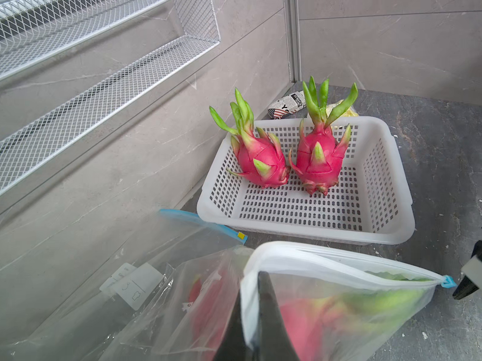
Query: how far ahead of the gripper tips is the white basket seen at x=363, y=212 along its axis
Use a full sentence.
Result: Measured along the approach axis, the fingertips are short of the white basket by 263 mm.
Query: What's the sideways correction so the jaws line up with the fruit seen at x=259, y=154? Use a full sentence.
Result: Seen from the wrist camera, the fruit seen at x=259, y=154 is offset from the fingertips by 8 mm right.
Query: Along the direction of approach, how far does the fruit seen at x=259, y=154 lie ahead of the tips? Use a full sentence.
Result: The approach depth from the fingertips to the fruit seen at x=259, y=154 is about 333 mm.
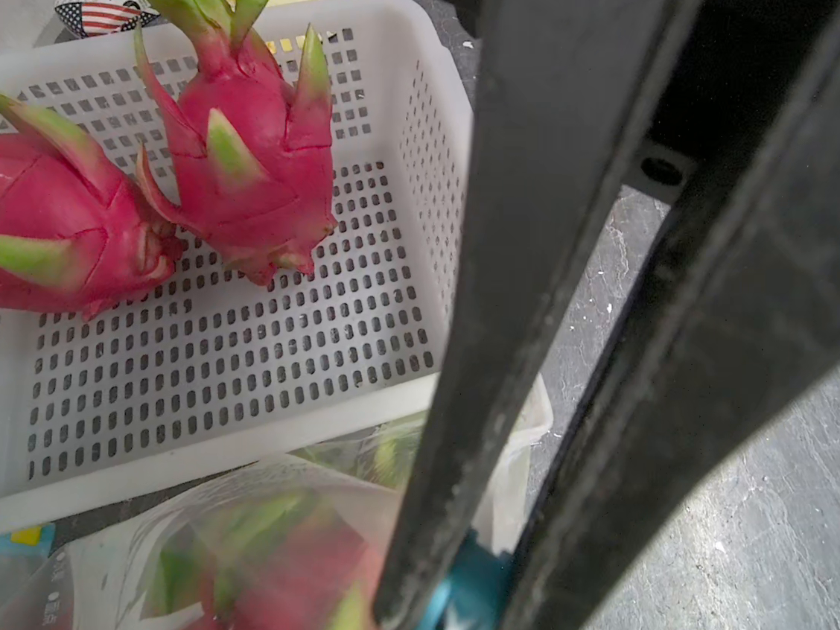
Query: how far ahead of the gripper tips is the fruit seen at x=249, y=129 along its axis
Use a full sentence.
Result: Measured along the approach axis, the fingertips are short of the fruit seen at x=249, y=129 by 228 mm.
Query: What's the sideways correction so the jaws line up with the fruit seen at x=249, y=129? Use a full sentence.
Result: Seen from the wrist camera, the fruit seen at x=249, y=129 is offset from the fingertips by 115 mm left.
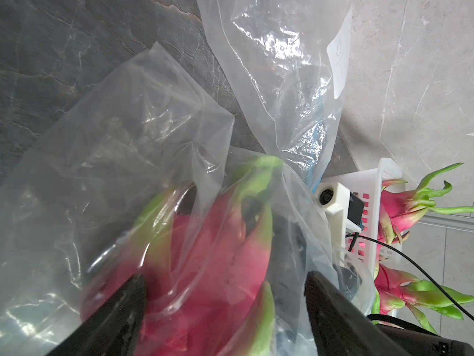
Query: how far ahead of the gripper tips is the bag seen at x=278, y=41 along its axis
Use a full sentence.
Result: Measured along the approach axis, the fingertips are short of the bag seen at x=278, y=41 by 126 mm.
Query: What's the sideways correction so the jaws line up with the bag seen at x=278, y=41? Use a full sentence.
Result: Seen from the wrist camera, the bag seen at x=278, y=41 is offset from the fingertips by 42 mm right.
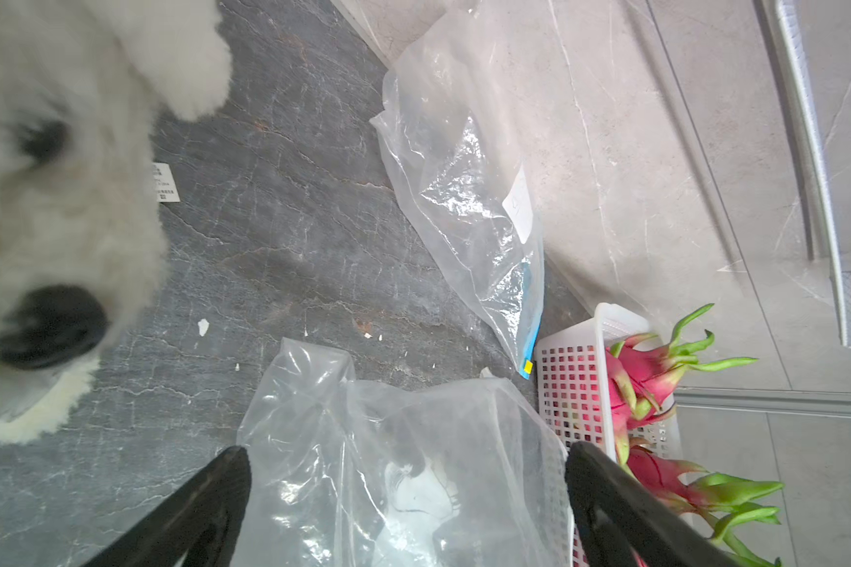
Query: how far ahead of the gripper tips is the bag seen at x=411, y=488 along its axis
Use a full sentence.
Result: Measured along the approach axis, the fingertips are short of the bag seen at x=411, y=488 by 122 mm.
